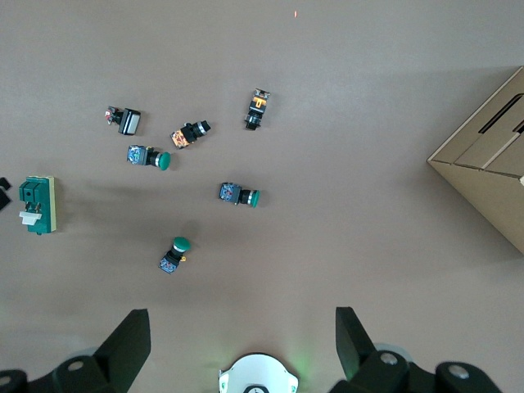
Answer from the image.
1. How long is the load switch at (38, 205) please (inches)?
4.9 in
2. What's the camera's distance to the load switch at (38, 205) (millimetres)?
655 mm
